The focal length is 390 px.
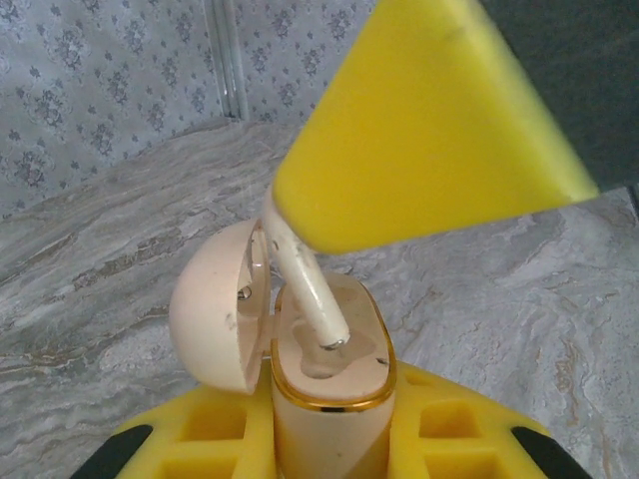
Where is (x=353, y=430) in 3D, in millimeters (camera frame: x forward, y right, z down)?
(61, 6, 30)

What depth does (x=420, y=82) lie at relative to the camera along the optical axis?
0.125ft

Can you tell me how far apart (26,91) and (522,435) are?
0.64m

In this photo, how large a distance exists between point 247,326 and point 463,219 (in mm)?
44

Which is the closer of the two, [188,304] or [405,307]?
[188,304]

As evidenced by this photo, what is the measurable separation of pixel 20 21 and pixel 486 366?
639 millimetres

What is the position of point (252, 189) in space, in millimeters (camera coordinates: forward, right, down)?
(528, -88, -68)

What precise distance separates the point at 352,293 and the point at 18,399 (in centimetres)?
30.7

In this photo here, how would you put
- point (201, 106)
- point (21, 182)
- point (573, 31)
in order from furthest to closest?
1. point (201, 106)
2. point (21, 182)
3. point (573, 31)

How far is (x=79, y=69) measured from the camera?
55.4 cm

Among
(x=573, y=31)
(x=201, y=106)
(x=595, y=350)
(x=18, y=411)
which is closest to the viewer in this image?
(x=573, y=31)

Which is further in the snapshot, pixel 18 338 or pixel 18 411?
pixel 18 338

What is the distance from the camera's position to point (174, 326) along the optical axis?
6.7 cm

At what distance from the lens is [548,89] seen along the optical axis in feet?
0.12

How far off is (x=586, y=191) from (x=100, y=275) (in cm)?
42.4

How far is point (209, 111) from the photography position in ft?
2.67

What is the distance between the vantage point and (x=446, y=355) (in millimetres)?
298

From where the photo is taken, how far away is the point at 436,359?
0.30 m

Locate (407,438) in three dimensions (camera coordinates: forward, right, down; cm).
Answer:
(6.1, 1.4, 3.1)

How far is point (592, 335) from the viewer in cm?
31.1

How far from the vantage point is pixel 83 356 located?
30.3 centimetres

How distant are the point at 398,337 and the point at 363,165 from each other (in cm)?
28.9
